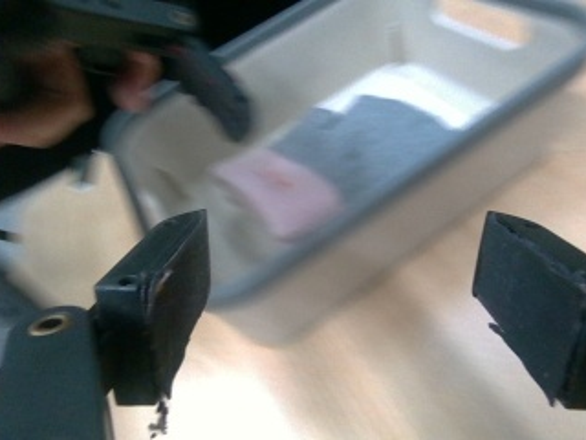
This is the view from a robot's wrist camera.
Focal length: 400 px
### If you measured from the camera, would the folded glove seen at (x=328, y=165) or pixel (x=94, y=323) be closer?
Pixel (x=94, y=323).

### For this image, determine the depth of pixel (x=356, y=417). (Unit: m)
0.206 m.

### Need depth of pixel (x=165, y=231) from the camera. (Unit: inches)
3.4 in.

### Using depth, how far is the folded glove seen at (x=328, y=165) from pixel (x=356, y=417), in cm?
16.7 cm.

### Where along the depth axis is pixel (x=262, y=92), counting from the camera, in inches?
13.1 in.

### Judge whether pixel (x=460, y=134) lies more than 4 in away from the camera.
Yes.

